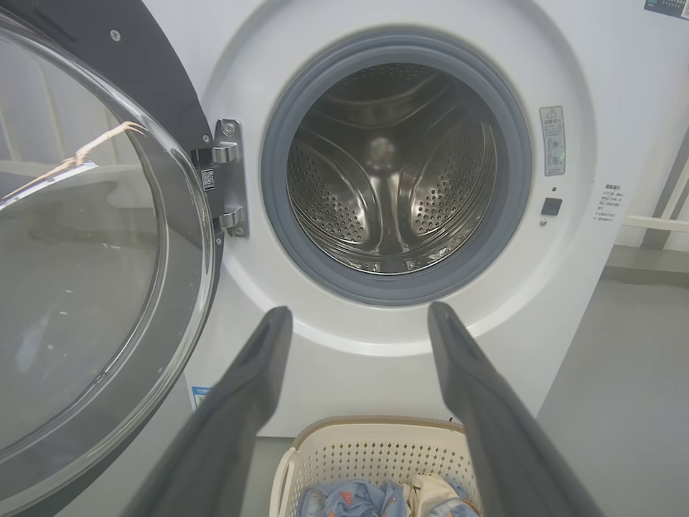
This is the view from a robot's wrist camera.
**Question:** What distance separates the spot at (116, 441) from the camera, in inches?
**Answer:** 9.9 in.

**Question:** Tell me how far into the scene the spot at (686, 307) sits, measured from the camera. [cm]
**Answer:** 116.0 cm.

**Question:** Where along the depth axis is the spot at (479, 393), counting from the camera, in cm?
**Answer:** 6.9 cm.

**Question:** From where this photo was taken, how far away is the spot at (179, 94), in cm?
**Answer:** 32.8 cm.

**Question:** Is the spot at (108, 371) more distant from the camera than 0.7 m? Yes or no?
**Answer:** No.

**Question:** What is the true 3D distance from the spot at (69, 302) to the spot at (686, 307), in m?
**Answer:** 1.712 m.

